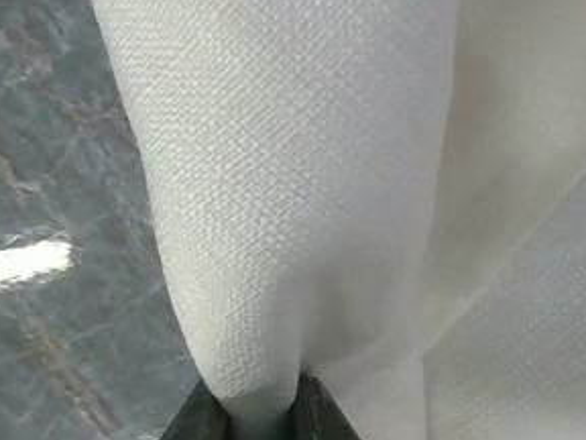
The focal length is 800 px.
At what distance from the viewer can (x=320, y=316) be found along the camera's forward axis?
12.1 centimetres

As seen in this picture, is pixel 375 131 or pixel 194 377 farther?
pixel 194 377

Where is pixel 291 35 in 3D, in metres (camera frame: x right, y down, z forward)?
(0.000, -0.022, 0.097)

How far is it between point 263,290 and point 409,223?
2.4 cm

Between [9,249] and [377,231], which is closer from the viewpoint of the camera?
[377,231]

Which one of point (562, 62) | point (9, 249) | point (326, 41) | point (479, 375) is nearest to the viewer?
point (326, 41)

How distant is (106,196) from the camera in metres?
0.167

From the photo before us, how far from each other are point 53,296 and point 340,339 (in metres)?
0.082

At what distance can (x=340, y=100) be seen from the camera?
101 mm

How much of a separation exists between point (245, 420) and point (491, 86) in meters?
0.068

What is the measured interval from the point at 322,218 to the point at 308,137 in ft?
0.039

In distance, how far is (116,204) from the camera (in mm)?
167

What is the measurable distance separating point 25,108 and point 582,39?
0.349 ft

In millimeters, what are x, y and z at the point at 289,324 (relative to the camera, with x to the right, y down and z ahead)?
(0, 16, 117)

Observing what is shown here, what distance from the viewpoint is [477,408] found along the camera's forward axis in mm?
161

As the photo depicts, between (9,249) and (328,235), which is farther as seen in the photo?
(9,249)

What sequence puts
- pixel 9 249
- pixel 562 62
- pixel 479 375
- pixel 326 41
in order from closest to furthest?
pixel 326 41, pixel 562 62, pixel 479 375, pixel 9 249

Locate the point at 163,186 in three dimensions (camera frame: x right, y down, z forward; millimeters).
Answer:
(-18, -5, 111)

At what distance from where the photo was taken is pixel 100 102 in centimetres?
15.8

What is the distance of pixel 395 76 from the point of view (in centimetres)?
10.1

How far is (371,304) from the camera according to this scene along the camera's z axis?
4.98 inches

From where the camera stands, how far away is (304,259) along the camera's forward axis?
4.35 inches
